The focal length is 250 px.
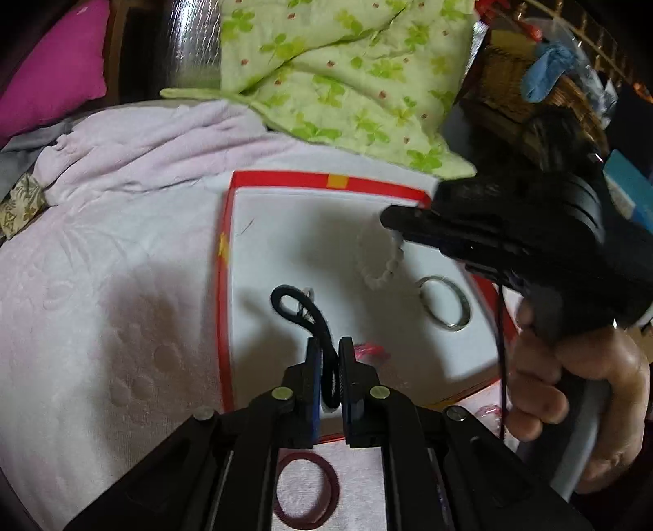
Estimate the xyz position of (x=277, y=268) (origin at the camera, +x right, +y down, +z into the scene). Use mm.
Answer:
(-40, -10, 205)

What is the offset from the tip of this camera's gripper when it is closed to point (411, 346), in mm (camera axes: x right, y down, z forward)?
(68, 19, 58)

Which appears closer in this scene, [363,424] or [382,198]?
[363,424]

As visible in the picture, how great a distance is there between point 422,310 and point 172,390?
0.696ft

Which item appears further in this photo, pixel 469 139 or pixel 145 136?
pixel 469 139

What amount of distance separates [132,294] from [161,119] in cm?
29.9

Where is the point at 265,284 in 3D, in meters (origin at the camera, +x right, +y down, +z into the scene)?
(-0.048, 0.003, 0.193)

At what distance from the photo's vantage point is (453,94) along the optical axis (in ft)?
1.88

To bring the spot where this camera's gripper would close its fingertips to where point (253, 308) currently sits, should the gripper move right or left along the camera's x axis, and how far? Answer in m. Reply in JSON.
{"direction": "left", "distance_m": 0.053}

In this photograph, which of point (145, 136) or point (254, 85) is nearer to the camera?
point (145, 136)

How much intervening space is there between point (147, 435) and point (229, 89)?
725 mm

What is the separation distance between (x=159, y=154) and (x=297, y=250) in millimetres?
255

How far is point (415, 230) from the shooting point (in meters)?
0.15

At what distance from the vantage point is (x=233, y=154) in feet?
1.06

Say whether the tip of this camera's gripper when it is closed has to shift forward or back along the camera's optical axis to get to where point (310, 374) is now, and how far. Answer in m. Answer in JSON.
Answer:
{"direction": "back", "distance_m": 0.040}

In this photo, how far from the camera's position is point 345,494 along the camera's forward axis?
115 millimetres

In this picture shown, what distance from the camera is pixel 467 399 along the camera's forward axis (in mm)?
171

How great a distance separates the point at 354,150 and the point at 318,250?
0.34 m

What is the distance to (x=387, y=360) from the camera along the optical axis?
0.18m

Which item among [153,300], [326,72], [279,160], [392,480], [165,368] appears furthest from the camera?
[326,72]

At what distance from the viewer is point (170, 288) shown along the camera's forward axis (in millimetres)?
176

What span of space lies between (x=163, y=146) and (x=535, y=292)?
0.41 meters

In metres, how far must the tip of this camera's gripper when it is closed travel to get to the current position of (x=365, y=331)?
0.07

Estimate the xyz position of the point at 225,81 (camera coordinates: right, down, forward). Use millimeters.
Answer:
(-267, -523, 463)

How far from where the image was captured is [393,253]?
0.18m

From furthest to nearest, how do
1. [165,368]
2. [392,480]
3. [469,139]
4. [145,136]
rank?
[469,139] > [145,136] > [165,368] > [392,480]

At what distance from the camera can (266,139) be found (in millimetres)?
357
